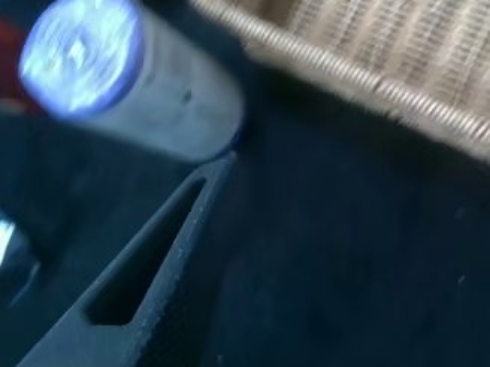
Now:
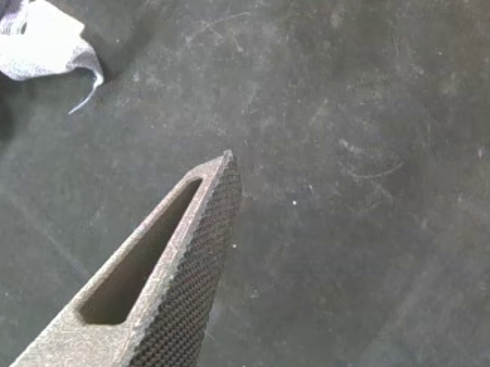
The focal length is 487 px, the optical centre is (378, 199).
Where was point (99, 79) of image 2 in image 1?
[36, 267]
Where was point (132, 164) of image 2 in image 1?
hidden
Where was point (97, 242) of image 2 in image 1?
out of view
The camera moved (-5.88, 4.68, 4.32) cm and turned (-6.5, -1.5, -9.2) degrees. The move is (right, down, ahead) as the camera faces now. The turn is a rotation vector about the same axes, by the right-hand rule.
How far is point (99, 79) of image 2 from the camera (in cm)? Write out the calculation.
Match in image 1: (36, 267)
Lens distortion: too large to triangulate
Depth ≈ 31.3 cm
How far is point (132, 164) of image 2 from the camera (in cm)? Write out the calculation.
Match in image 1: hidden, so can't triangulate
Depth ≈ 30.7 cm
